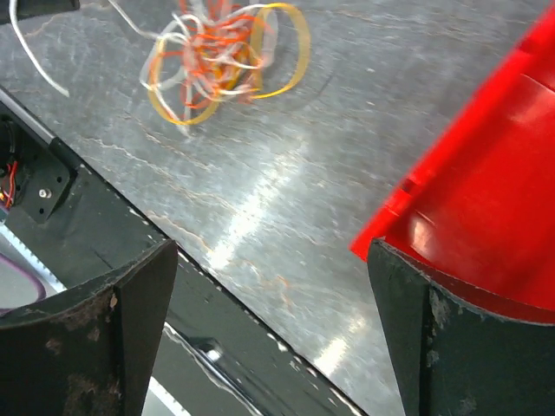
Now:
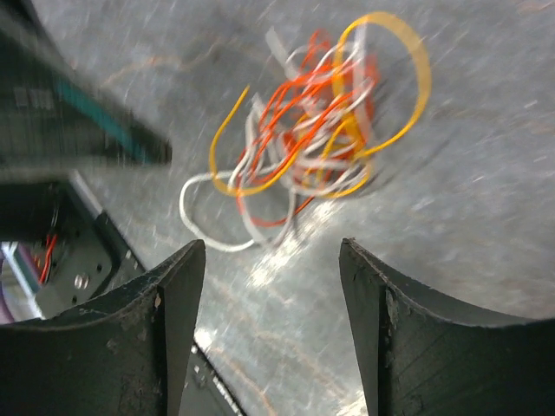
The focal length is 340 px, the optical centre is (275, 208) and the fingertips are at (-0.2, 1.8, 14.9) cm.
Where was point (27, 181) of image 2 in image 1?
out of view
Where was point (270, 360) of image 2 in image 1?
[202, 212]
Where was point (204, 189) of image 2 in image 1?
[136, 100]
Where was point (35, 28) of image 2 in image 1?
out of view
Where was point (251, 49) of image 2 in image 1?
out of view
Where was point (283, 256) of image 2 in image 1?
[200, 135]
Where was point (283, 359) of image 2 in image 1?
[210, 208]
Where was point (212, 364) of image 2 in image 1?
[160, 229]
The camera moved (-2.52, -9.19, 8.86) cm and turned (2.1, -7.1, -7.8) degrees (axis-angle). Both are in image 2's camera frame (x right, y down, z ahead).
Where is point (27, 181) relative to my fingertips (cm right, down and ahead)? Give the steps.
In image 1: out of view, so can't triangulate
Depth ≈ 27.8 cm
Right of the camera ≈ -20.6 cm
Down from the camera ≈ -2.2 cm
Offset = (right, down, depth) − fingertips = (-20.6, -2.2, 27.8) − (-0.2, 1.8, 14.9) = (-20.4, -4.0, 12.9) cm
Would the fingertips close on that exact spot? no
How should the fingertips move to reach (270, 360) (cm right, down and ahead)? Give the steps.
In image 1: (202, 212)
Lens distortion: small
With the camera's turn undone = (202, 212) rotated by (-2.1, 7.1, 7.8) degrees = (244, 217)
Parallax in y = 217 − 360 = -143 px
Pixels from centre = 217 − 208 = 9 px
Depth = (focal length × move down − pixels from centre × move ahead) / parallax = (340 × (-9.19) − 9 × 8.86) / (-143) = (-3124.6 − 79.74) / (-143) = -3204.34 / (-143) = 22.4 cm
Right of the camera = (x − centre x) × depth / focal length = (270 − 275) × 22.4 / 340 = -0.3 cm
Down from the camera = (y − centre y) × depth / focal length = (360 − 208) × 22.4 / 340 = 10.0 cm
Offset = (right, down, depth) − fingertips = (-0.3, 10.0, 22.4) − (-0.2, 1.8, 14.9) = (-0.1, 8.2, 7.5) cm
Would the fingertips close on that exact spot? no
